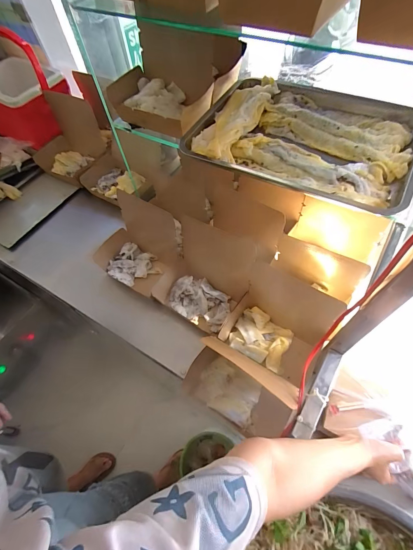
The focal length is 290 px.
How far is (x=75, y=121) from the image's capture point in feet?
2.944

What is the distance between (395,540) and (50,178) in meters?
1.141

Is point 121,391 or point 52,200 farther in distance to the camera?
point 121,391

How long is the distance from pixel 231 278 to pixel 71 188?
0.607 m

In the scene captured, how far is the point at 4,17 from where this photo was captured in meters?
0.839

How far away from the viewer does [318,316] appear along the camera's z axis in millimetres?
634

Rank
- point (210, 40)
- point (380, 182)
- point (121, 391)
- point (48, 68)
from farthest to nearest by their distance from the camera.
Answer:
1. point (121, 391)
2. point (48, 68)
3. point (210, 40)
4. point (380, 182)

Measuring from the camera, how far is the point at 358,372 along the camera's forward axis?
1.893 feet

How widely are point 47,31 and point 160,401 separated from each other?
1486 millimetres

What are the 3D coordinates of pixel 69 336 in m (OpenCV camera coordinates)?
(-0.614, 0.278, 1.306)

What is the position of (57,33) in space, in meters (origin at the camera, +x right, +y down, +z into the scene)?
(-0.518, -0.841, 1.013)

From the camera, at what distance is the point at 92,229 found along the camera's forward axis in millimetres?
879

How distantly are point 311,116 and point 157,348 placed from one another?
56.1 cm

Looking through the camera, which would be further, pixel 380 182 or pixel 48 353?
pixel 48 353

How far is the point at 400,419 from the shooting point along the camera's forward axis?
520 mm

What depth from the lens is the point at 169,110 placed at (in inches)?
23.18

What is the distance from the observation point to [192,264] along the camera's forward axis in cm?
68.6

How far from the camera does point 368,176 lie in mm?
480

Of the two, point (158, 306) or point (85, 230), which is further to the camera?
point (85, 230)

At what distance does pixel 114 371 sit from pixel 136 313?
2.481ft

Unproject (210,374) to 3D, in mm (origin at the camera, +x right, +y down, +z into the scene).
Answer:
(9, 202, 592)

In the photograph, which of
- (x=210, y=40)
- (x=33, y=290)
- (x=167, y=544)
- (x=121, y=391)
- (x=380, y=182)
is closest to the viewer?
(x=167, y=544)

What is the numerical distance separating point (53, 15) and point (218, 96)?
823 millimetres
